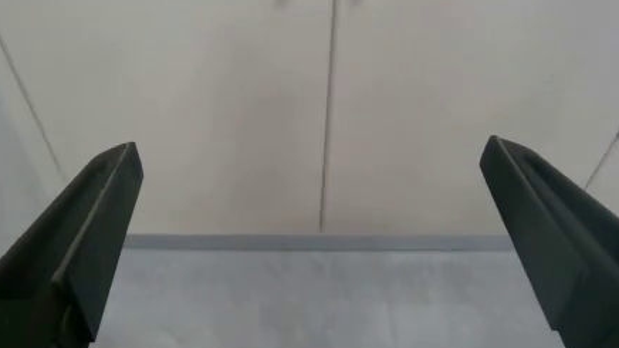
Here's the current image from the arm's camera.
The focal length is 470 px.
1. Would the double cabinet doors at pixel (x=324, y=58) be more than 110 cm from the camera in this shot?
No
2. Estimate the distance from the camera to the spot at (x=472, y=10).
About 51.3 cm
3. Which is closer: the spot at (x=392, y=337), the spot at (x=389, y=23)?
The spot at (x=389, y=23)
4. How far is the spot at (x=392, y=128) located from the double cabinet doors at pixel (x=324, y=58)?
About 14.2 cm
